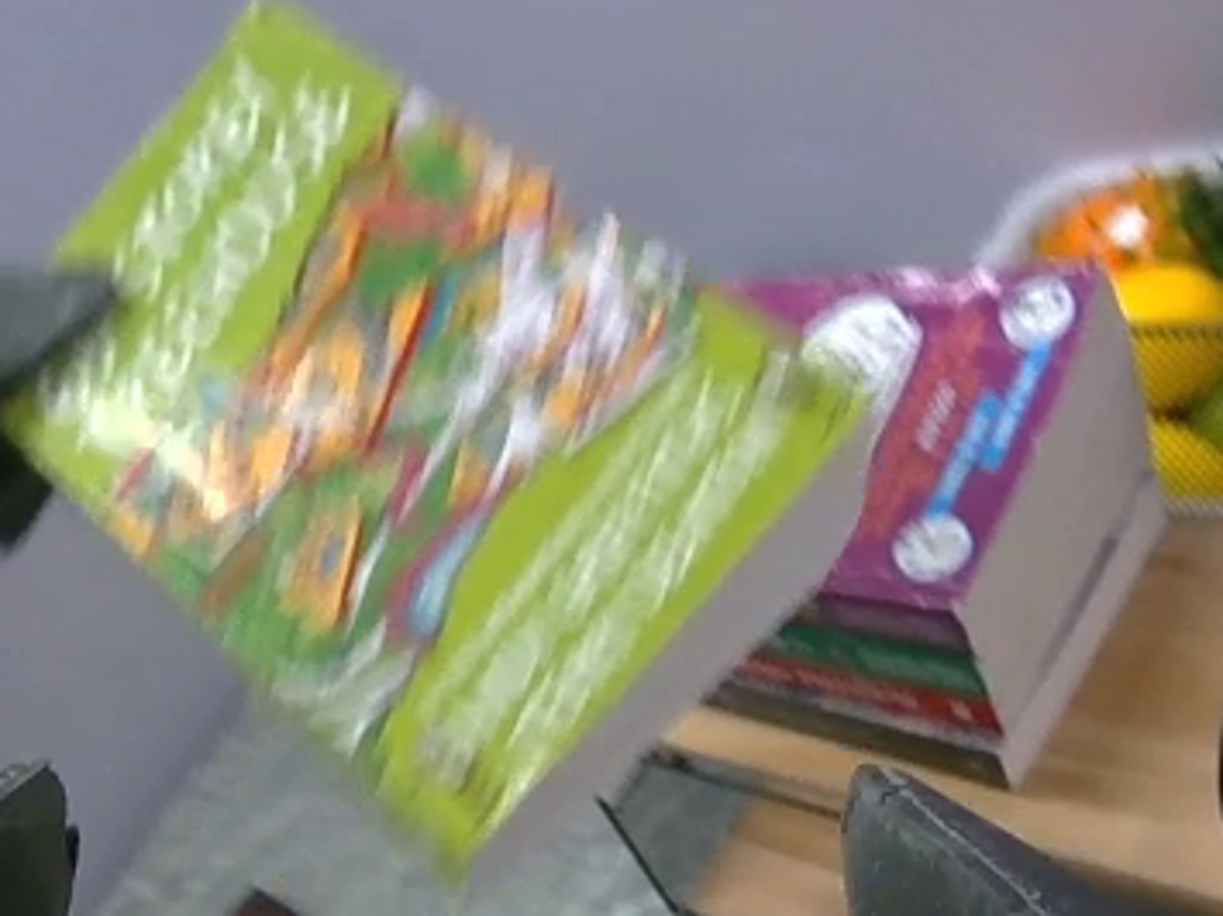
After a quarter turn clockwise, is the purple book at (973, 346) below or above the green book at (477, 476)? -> below
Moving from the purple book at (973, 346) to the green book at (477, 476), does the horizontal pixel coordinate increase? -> no
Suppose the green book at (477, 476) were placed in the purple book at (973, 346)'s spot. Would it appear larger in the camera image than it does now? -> no
